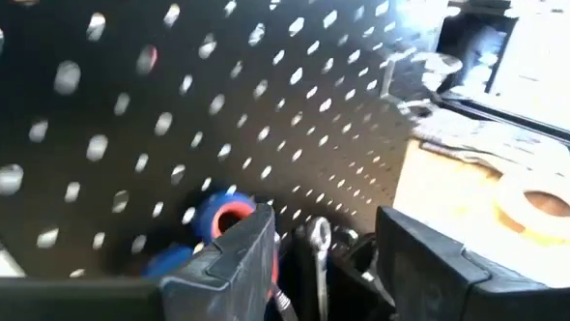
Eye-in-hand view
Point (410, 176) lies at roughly 53.4 centimeters from the camera.
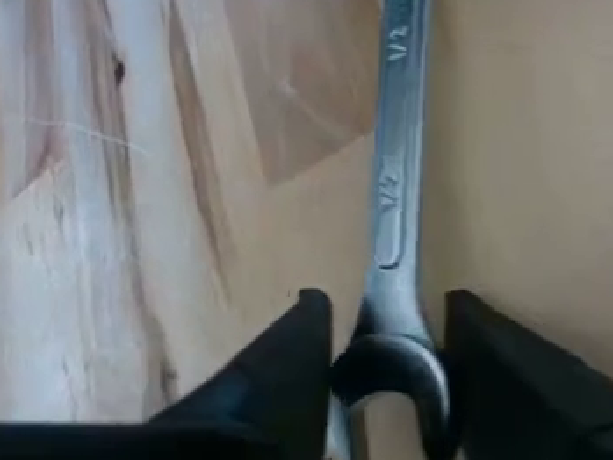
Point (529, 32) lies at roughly 10.2 centimeters from the camera.
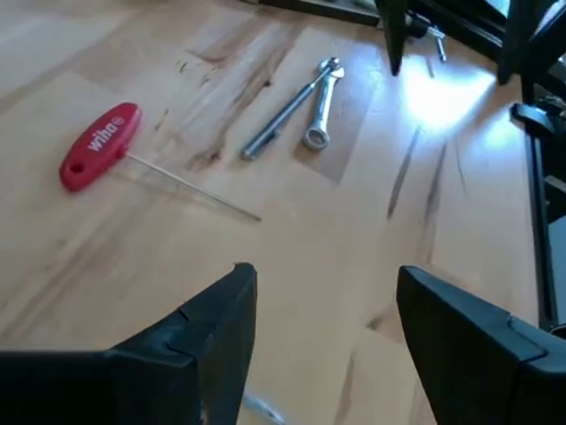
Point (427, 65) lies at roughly 46.2 centimeters from the camera.
